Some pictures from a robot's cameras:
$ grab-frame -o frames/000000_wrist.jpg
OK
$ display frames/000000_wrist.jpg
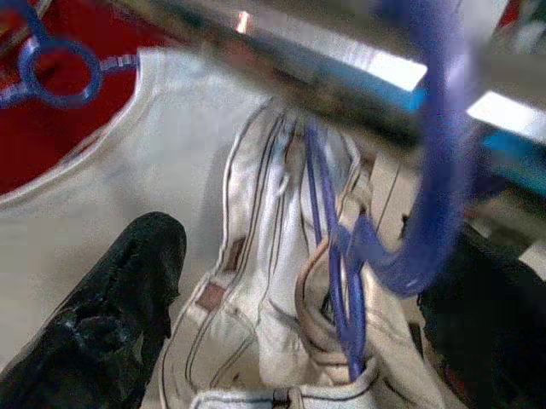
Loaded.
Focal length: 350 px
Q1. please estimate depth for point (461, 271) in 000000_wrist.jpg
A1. around 7.5 cm

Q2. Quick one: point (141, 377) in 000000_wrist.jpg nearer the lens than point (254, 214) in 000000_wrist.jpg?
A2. yes

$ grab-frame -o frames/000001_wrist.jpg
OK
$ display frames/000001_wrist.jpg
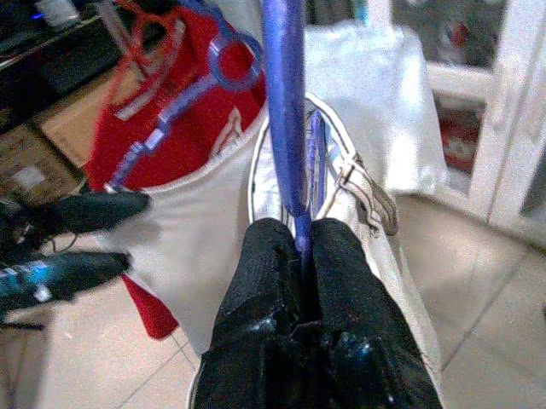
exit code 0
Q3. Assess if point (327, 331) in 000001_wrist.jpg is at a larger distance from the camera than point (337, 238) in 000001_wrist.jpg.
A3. no

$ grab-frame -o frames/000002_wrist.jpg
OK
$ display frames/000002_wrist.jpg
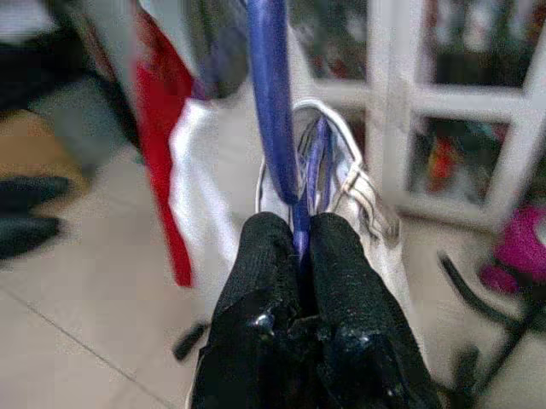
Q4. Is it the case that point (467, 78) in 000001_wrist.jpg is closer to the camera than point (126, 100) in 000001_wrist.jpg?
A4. no

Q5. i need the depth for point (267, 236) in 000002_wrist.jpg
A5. around 7.8 cm

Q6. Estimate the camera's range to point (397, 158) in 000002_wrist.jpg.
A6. around 99.8 cm

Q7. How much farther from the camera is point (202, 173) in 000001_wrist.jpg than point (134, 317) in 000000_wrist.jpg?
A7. 23.0 cm

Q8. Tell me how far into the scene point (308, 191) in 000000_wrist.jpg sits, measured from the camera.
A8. around 27.3 cm

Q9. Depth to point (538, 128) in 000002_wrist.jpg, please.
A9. around 79.5 cm

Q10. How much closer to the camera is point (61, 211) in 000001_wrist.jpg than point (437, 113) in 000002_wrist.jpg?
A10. 66.1 cm

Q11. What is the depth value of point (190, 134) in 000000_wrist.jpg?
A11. around 28.1 cm

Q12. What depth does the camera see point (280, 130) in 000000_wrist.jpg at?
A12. around 25.9 cm

